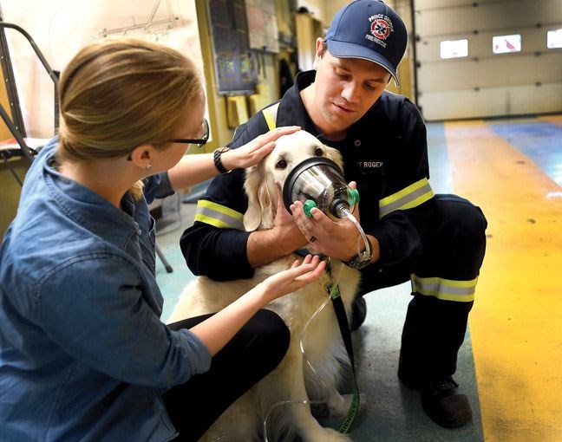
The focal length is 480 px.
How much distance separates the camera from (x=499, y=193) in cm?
443

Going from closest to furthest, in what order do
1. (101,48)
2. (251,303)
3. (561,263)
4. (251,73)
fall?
1. (101,48)
2. (251,303)
3. (561,263)
4. (251,73)

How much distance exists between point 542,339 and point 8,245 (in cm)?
201

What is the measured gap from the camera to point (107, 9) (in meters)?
3.78

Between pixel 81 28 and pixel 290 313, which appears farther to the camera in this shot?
pixel 81 28

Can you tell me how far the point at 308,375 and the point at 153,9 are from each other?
3141 mm

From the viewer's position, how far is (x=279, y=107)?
168 cm

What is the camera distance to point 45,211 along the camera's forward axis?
0.92 meters

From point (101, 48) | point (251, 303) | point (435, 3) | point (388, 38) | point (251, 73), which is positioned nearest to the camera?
point (101, 48)

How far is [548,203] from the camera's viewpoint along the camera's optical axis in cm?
394

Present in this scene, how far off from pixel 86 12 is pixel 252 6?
3939 mm

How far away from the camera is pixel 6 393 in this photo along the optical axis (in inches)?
37.9

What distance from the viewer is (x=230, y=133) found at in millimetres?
6176

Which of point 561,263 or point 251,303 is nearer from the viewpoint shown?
point 251,303

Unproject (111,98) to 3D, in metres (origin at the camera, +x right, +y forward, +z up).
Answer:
(-0.31, 0.88, 0.22)

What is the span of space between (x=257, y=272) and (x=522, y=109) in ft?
40.4

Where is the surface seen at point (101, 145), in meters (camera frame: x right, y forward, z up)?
(-0.33, 0.90, 0.14)

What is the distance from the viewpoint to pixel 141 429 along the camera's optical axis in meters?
1.04

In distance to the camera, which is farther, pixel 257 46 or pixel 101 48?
pixel 257 46

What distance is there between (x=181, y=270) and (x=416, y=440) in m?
2.03

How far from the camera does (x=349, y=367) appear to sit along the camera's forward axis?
1.89 metres

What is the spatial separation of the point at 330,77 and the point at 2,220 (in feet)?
9.49

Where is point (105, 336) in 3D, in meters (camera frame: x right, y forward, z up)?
(-0.33, 0.90, -0.22)
